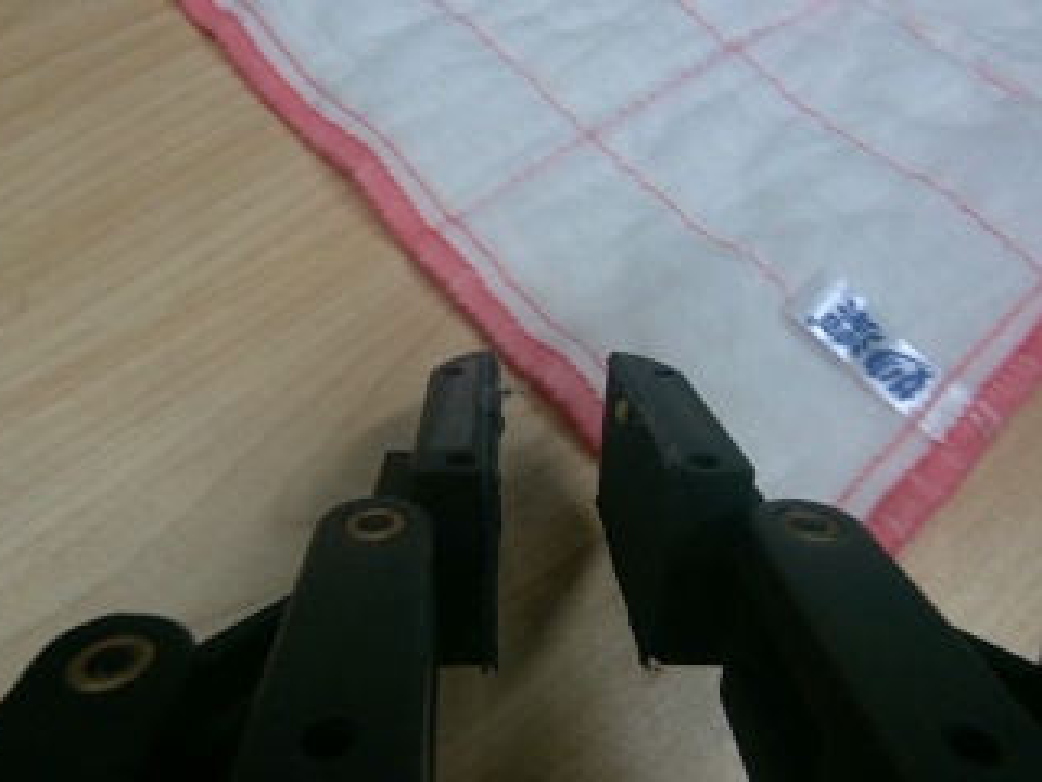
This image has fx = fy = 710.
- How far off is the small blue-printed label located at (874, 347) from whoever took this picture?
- I'd estimate 13.3 cm.
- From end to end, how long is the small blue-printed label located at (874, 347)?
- close to 3.0 cm
